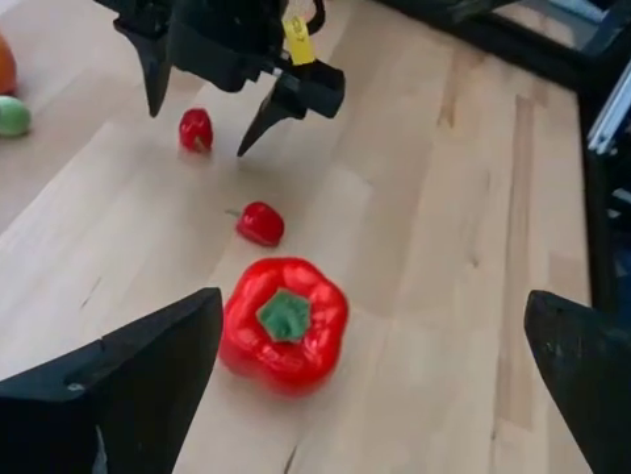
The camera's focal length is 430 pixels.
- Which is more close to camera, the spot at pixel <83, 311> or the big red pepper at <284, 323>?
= big red pepper at <284, 323>
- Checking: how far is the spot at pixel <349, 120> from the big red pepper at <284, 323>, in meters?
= 0.270
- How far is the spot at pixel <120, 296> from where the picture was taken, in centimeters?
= 29.2
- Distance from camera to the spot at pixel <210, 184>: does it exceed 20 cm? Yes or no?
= yes
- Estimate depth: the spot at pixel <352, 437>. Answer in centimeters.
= 28.1
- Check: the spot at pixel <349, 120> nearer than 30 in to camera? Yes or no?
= yes
